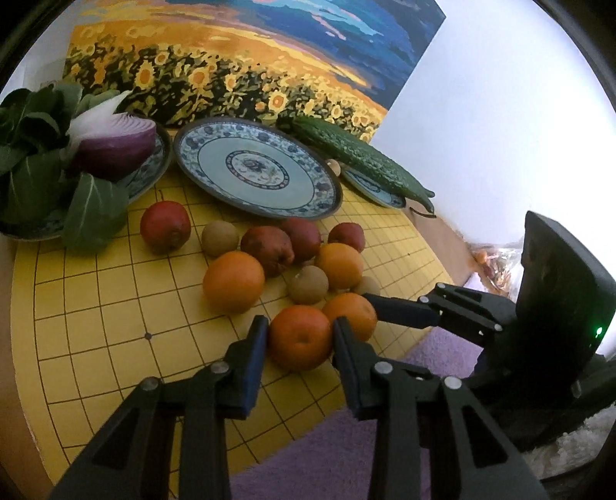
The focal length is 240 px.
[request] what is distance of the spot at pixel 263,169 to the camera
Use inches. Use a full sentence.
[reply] The spot at pixel 263,169 has a depth from the camera of 8.8 inches.
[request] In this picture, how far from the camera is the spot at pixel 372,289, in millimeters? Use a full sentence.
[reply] The spot at pixel 372,289 is at a depth of 167 millimeters.
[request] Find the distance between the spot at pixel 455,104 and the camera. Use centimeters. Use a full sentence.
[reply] The camera sees the spot at pixel 455,104 at a depth of 31.0 centimeters.
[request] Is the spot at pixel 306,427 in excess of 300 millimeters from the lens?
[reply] nope
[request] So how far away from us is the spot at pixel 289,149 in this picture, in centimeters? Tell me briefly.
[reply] The depth of the spot at pixel 289,149 is 26.8 centimeters.
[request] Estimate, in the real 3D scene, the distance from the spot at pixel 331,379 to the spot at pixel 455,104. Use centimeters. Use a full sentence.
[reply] Measured in 3D, the distance from the spot at pixel 331,379 to the spot at pixel 455,104 is 51.6 centimeters.
